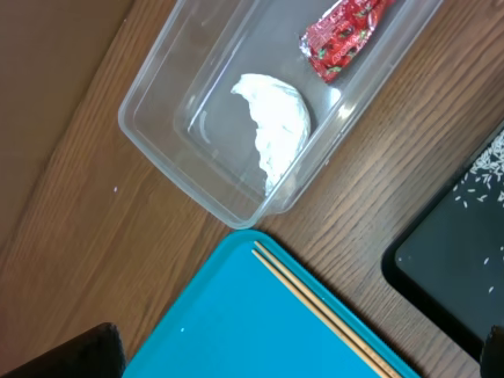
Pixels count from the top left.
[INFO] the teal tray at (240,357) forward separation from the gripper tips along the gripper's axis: 26.7 cm
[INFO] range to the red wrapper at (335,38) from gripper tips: 35.2 cm
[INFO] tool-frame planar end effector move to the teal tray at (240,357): 7.5 cm to the left, 28.5 cm down
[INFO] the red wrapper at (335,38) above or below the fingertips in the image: above
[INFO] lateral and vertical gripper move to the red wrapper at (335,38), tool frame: 3.3 cm to the right, 6.9 cm up
